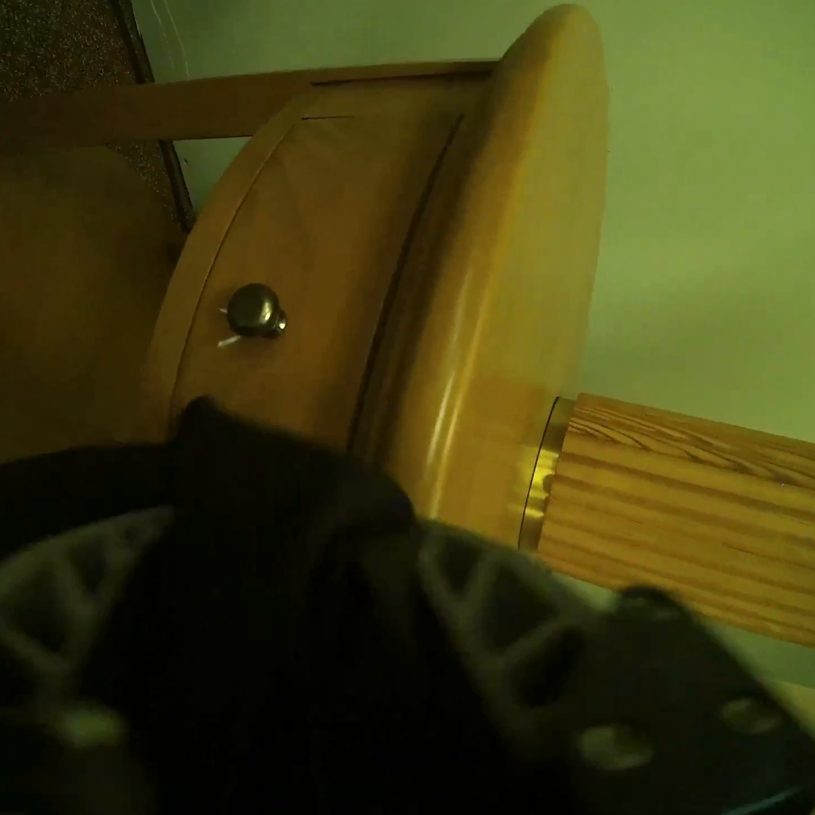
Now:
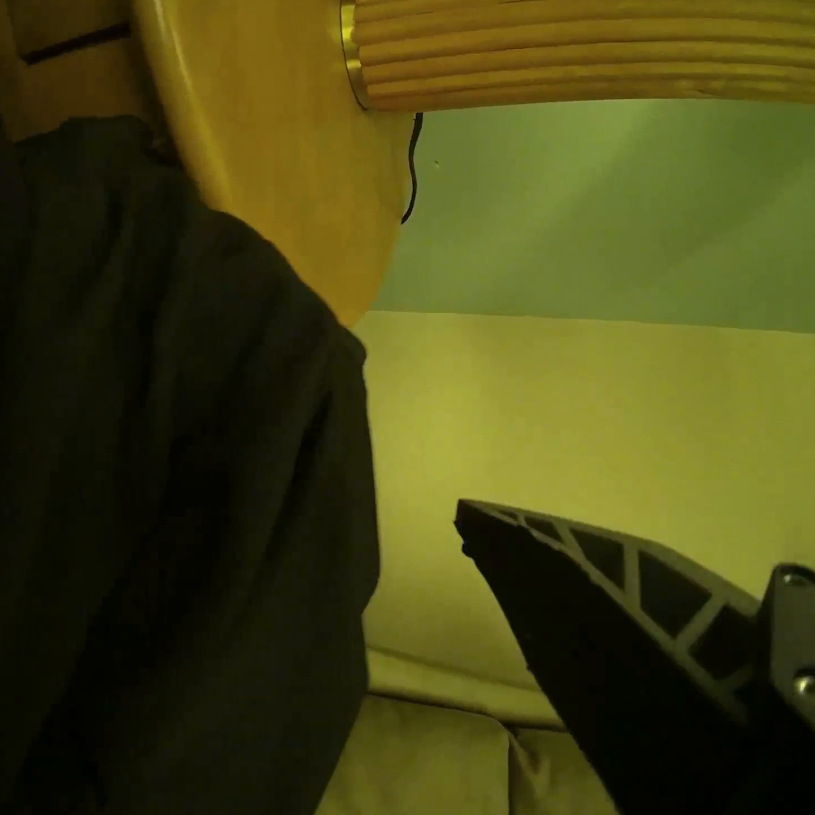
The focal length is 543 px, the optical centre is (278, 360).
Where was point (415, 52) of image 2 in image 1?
[608, 553]
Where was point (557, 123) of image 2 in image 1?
hidden
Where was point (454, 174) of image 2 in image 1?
hidden
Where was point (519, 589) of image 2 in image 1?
on the gripper
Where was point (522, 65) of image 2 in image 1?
[720, 607]
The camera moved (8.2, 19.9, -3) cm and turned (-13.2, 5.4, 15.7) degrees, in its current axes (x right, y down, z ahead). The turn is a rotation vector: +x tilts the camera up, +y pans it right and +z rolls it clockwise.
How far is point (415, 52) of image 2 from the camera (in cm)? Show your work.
Same point in image 1: (608, 553)
Lens distortion: too large to triangulate
Depth: about 35.4 cm
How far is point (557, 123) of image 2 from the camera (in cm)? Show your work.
Same point in image 1: hidden, so can't triangulate
Depth: about 78.1 cm
